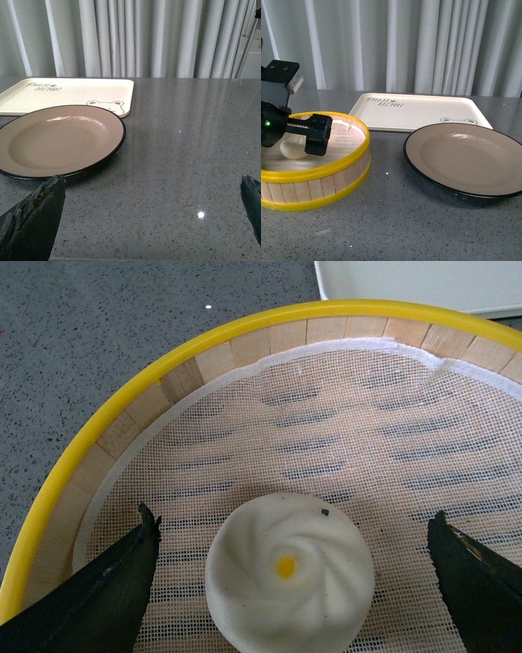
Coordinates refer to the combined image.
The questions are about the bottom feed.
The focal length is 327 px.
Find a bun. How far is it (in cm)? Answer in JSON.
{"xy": [289, 574], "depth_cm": 9.5}
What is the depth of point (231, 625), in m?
0.094
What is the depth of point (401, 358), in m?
0.146
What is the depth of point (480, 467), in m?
0.136
